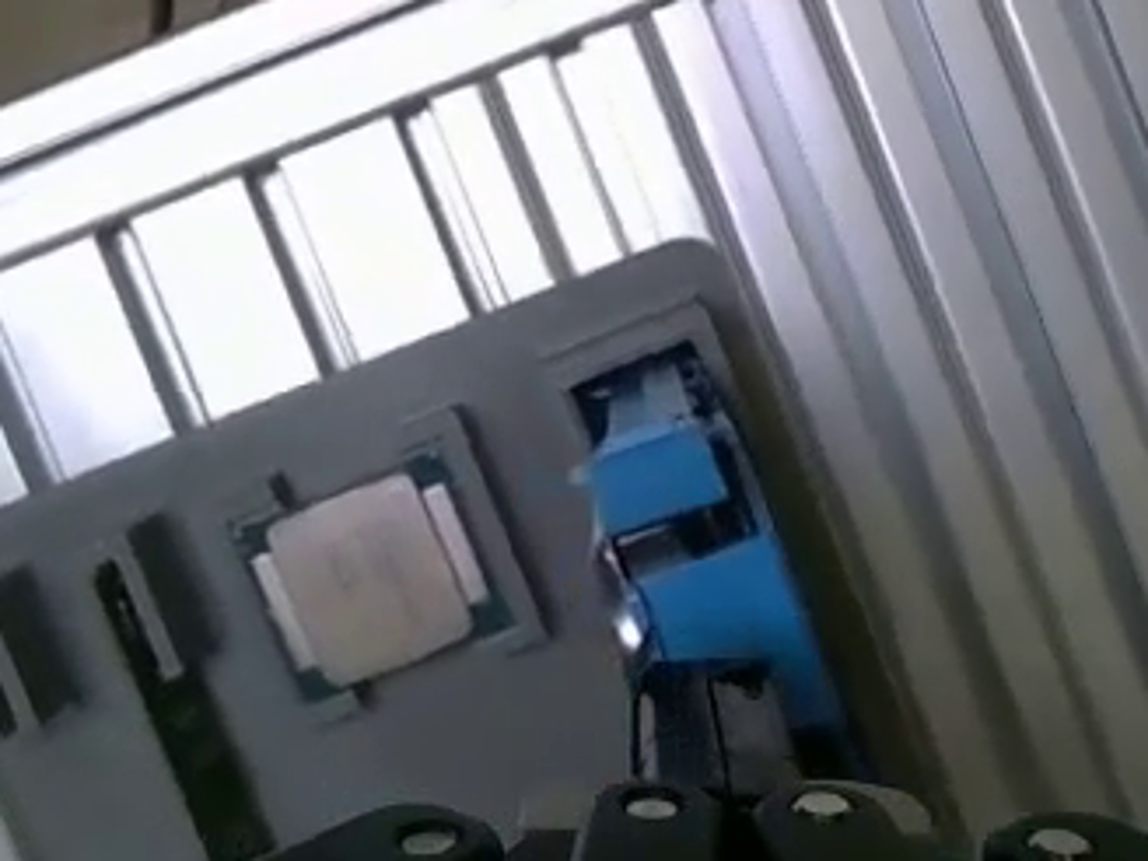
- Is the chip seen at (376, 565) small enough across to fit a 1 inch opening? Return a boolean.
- false
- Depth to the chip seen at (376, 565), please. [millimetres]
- Looks like 316 millimetres.
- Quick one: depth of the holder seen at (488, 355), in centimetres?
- Roughly 32.7 centimetres from the viewpoint.
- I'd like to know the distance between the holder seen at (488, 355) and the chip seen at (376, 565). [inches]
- Roughly 2.2 inches.
